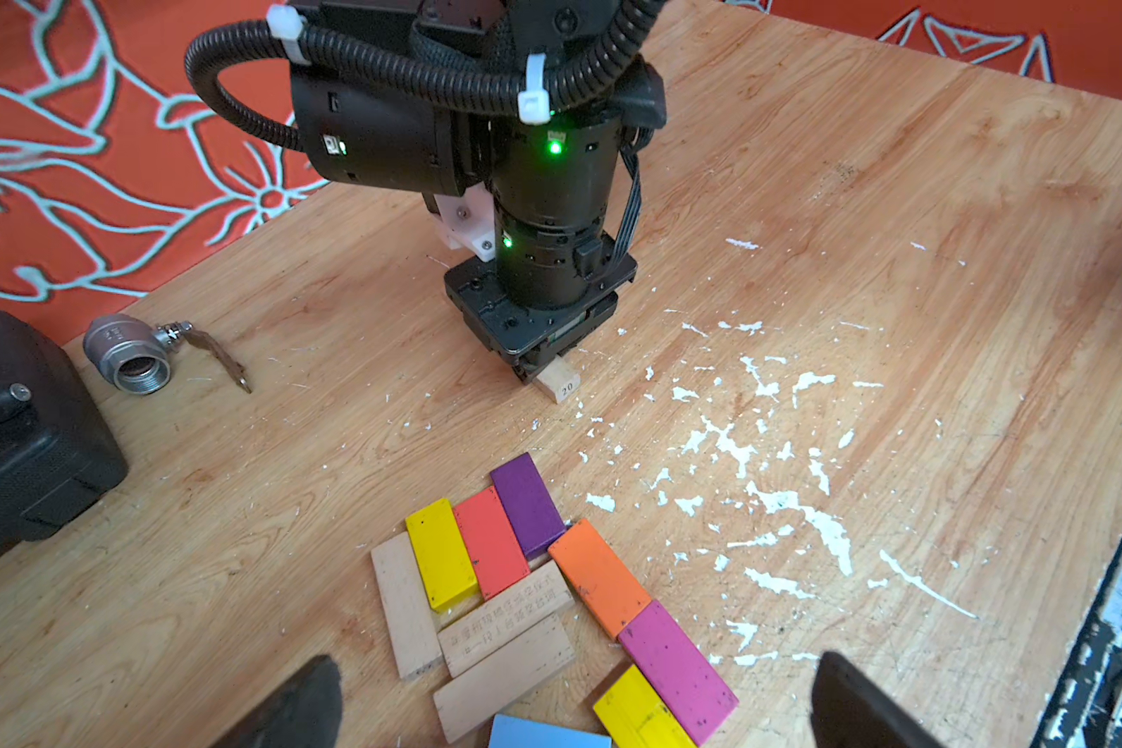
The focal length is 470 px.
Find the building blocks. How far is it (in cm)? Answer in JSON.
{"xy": [527, 622], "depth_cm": 26.5}
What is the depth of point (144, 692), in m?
0.280
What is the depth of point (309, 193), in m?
0.533
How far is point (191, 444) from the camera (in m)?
0.368
